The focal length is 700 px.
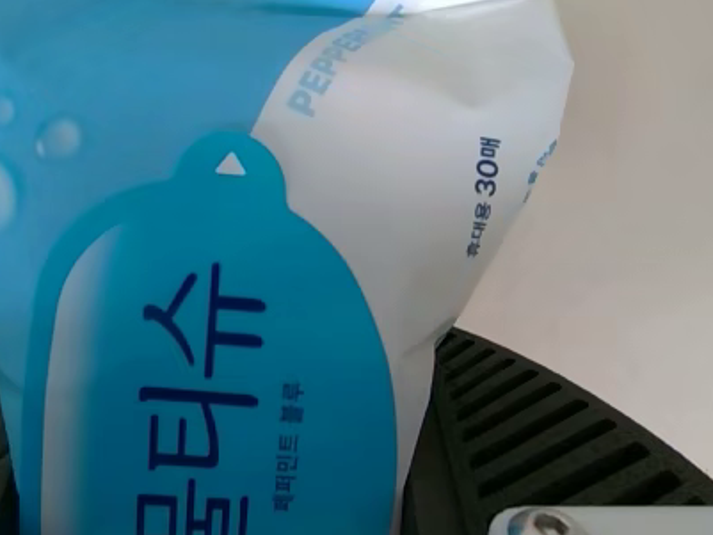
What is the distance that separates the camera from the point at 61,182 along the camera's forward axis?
0.253 ft

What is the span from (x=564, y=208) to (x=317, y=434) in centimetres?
8.9

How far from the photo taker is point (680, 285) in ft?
0.51

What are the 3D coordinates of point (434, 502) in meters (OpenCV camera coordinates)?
(0.009, 0.027, 0.082)

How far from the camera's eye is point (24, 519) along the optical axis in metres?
0.08

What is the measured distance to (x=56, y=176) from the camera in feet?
0.25

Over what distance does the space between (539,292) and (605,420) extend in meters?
0.06

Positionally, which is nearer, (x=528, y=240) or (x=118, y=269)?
(x=118, y=269)

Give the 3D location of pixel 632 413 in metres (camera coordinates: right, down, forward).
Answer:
(0.060, 0.032, 0.160)

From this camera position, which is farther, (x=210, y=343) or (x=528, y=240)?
(x=528, y=240)

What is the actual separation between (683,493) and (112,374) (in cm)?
6.6

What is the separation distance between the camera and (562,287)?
15.5 cm

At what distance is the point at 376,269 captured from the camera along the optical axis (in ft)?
0.28

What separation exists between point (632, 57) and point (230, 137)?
102 mm

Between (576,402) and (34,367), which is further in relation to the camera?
(576,402)

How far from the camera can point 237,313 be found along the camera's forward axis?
8.2 centimetres

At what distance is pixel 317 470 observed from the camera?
86 mm

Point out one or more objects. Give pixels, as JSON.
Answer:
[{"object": "blue-and-white wet wipes pack", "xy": [214, 288]}]
